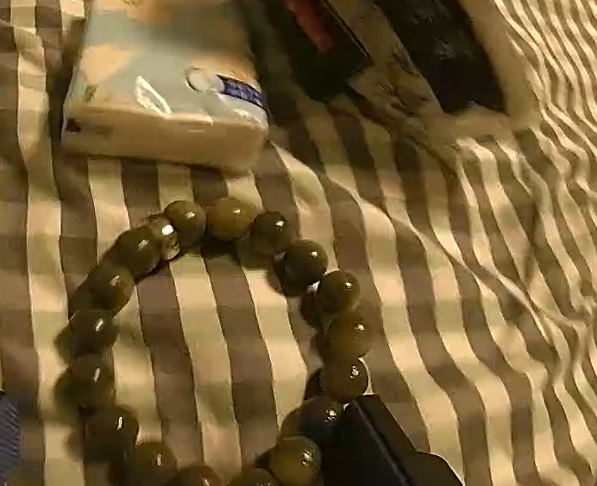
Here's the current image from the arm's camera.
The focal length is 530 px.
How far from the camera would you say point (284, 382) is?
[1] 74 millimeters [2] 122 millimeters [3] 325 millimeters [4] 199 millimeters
2

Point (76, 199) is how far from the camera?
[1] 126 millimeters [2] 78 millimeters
1

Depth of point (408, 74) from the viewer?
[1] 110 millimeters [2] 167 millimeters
2

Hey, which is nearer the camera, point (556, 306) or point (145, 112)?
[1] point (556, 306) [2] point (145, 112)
2

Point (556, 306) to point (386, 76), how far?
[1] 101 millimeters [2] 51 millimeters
1

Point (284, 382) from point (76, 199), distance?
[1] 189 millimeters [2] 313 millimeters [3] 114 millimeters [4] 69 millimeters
4

